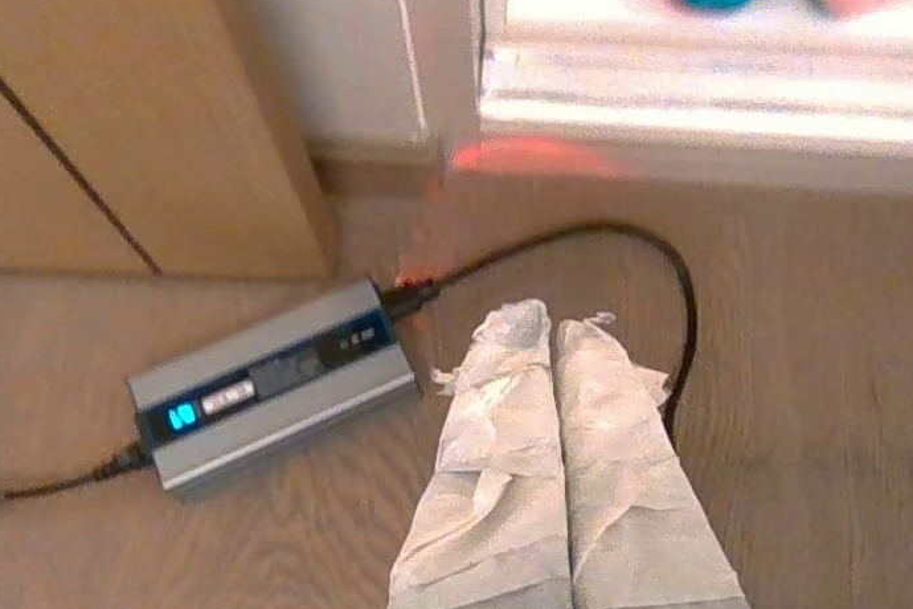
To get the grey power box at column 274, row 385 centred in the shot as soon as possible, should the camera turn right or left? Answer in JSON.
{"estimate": "left"}
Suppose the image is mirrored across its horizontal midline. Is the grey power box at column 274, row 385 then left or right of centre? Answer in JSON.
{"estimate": "left"}
